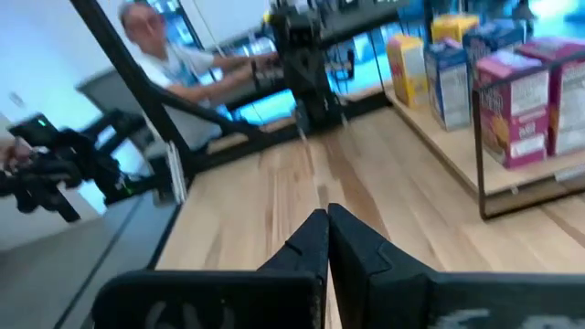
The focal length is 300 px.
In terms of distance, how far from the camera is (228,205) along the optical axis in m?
0.616

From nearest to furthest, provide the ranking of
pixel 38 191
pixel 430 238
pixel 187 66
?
pixel 430 238, pixel 38 191, pixel 187 66

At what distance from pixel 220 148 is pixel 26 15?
2.739m

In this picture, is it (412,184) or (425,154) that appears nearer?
(412,184)

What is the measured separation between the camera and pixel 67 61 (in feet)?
8.435

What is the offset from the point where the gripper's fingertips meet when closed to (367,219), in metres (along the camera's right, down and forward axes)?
(0.094, 0.064, 0.337)

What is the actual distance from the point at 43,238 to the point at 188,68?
285.7cm

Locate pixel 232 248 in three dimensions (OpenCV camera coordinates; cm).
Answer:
(-11.2, 14.1, 50.4)

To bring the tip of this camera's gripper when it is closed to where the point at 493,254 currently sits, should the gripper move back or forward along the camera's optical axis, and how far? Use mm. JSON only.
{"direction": "forward", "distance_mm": 224}

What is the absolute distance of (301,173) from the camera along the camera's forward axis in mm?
619

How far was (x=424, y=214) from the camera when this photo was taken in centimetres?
41.6

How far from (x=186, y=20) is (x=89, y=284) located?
2417 millimetres

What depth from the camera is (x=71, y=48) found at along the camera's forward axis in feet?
8.337

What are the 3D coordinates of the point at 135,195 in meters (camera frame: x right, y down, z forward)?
(-0.456, 0.084, 0.827)

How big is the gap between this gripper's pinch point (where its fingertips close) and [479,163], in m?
0.289

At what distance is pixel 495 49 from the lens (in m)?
0.411

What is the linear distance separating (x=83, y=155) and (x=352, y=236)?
86.9cm

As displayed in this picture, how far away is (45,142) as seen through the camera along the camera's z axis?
63.7 centimetres

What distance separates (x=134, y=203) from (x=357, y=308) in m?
3.260

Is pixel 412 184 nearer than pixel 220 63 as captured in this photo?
Yes

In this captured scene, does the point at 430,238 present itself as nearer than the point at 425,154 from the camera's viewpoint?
Yes

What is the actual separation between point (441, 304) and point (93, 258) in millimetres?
2888

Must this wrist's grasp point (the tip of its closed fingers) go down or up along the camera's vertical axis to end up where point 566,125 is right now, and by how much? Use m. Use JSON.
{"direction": "up", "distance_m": 0.063}

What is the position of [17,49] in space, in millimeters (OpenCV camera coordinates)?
(-2280, -935, 2392)

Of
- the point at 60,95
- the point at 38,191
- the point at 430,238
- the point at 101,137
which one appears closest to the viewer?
the point at 430,238

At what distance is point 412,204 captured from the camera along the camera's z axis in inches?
17.25

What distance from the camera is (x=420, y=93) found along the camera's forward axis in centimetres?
55.6
